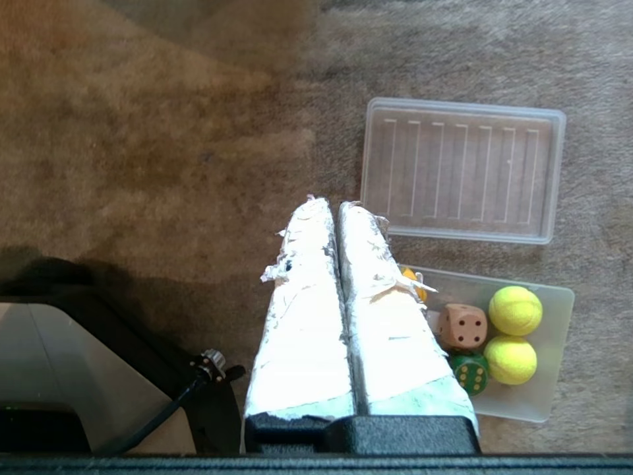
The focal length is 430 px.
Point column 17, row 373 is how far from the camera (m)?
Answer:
approx. 0.367 m
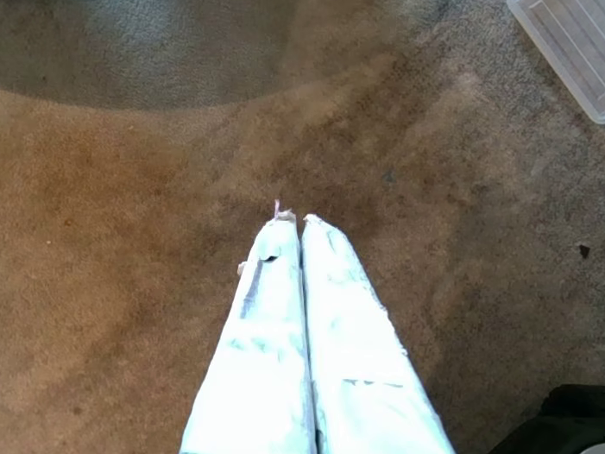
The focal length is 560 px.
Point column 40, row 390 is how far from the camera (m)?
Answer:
approx. 0.596 m
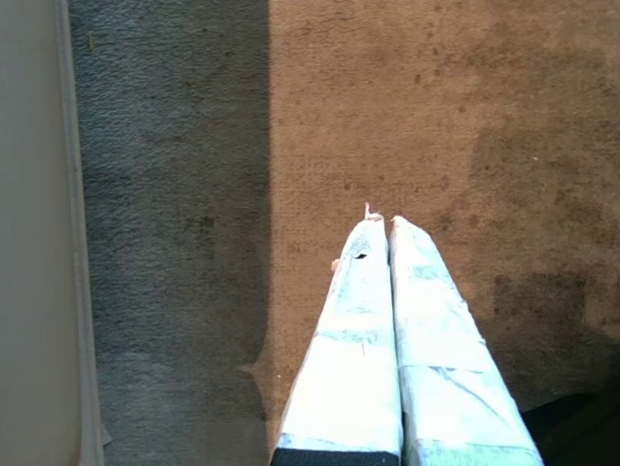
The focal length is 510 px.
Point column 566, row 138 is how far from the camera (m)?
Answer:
approx. 0.525 m
